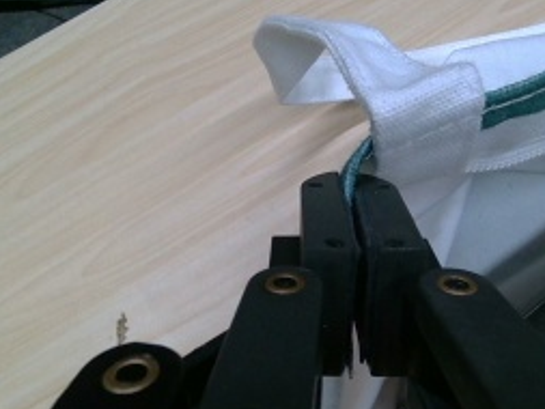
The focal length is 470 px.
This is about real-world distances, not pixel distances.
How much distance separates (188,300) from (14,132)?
168mm

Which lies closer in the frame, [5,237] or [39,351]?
[39,351]

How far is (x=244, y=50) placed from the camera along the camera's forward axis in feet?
0.97

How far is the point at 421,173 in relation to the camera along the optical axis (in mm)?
135

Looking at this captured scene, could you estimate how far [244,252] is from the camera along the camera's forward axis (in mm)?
242

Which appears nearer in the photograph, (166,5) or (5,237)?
(5,237)

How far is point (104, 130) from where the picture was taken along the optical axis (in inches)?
11.58

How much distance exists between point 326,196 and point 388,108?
0.084ft

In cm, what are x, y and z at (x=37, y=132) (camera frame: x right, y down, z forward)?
(-14.5, -4.5, 30.5)

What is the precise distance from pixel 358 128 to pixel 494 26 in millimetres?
101

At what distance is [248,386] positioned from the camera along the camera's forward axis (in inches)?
2.20

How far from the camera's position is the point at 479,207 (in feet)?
0.72

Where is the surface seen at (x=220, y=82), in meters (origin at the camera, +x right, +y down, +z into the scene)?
(-0.030, -0.074, 0.289)

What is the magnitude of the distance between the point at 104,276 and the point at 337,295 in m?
0.20

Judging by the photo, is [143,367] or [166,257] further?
[166,257]

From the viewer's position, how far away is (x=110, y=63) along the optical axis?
315 millimetres

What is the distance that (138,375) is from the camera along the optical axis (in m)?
0.06
